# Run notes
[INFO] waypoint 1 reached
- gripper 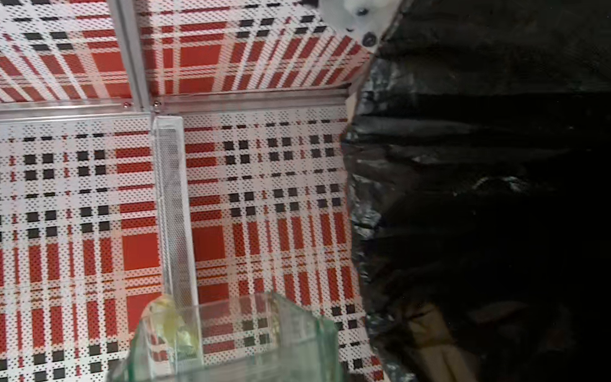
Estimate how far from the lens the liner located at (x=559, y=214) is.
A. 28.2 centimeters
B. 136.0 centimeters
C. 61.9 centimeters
A
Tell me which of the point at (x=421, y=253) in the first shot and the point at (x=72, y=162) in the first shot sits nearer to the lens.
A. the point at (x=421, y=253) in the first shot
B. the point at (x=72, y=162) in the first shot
A
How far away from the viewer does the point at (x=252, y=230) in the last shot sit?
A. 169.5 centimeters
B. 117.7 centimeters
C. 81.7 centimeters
C
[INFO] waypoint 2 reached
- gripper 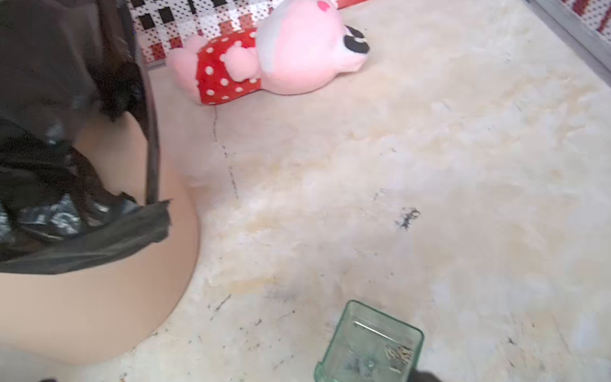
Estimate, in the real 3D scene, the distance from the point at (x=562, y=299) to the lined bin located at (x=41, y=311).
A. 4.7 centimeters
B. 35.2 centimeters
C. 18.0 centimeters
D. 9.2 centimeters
B
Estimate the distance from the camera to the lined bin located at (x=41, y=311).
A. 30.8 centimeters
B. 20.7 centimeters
B
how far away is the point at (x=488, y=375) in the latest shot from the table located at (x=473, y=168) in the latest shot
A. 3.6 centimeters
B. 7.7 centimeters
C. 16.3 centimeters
C
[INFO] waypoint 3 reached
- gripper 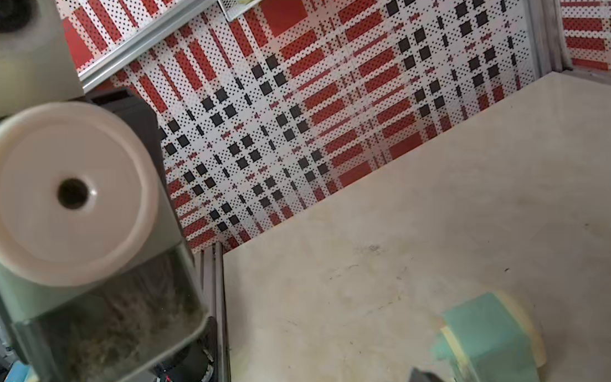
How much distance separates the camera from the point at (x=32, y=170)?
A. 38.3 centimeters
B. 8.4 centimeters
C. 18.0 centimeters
B
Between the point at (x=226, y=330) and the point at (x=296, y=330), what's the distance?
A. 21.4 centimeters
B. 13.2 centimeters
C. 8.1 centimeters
B
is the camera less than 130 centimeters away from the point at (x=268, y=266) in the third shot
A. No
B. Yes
B
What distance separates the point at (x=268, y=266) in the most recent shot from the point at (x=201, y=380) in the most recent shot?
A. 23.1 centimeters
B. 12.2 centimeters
A
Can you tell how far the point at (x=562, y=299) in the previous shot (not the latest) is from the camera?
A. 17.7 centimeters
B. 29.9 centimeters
B
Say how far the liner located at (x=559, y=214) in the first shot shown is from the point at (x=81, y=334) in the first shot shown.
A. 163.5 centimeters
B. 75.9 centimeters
B
